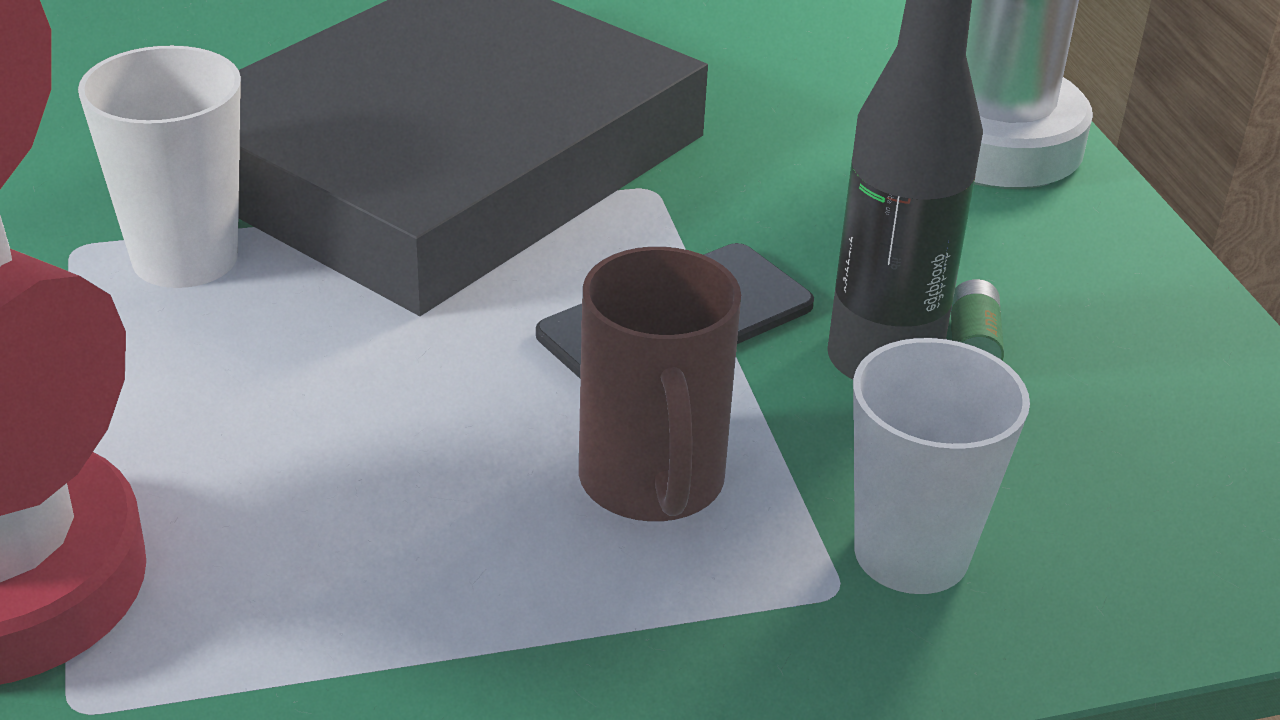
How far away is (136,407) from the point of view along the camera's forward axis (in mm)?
876

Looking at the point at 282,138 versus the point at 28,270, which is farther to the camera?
the point at 282,138

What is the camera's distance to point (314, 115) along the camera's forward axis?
100.4cm

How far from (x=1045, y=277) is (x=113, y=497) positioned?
1.700ft

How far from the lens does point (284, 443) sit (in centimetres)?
85.9

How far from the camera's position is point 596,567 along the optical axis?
80.0 centimetres

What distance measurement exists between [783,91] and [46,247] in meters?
0.467

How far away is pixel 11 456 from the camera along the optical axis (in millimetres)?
677

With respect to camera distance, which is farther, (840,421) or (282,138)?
(282,138)

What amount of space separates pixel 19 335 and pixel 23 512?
0.311ft

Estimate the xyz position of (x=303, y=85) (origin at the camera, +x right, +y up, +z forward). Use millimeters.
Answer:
(-195, 159, 1031)

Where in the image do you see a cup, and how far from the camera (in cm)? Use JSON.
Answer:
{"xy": [170, 159], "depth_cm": 89.7}

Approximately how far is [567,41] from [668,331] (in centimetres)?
31.0

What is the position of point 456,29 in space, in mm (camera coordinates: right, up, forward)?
(-113, 203, 1092)

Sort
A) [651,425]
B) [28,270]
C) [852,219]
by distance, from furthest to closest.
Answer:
[852,219] → [651,425] → [28,270]

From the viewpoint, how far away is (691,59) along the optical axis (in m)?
1.073

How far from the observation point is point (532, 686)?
29.26 inches

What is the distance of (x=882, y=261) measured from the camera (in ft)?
2.840
